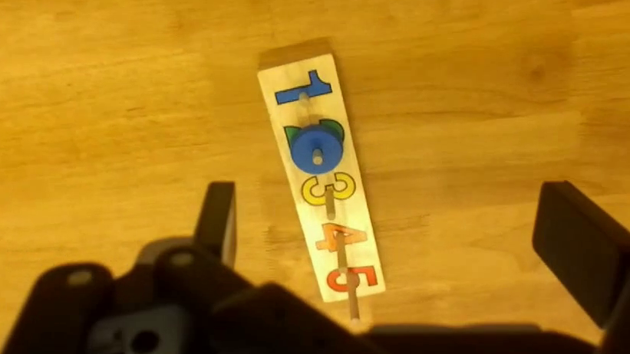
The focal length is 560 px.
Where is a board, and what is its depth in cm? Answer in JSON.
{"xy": [312, 216], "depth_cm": 44.2}
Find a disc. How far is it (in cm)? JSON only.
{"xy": [303, 148], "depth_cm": 40.4}
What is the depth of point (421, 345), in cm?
9.3
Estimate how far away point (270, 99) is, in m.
0.397
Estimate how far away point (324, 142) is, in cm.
40.1
